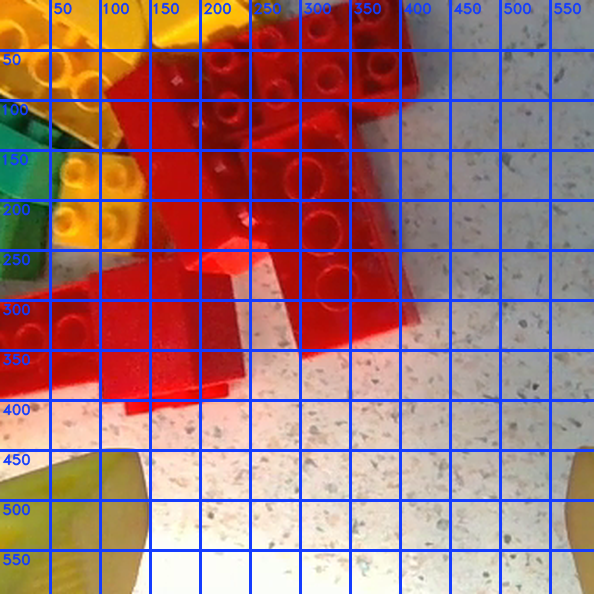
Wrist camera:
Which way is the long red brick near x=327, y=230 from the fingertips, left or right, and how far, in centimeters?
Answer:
left by 0.7 cm
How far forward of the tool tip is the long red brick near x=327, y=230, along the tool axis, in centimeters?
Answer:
10.3 cm
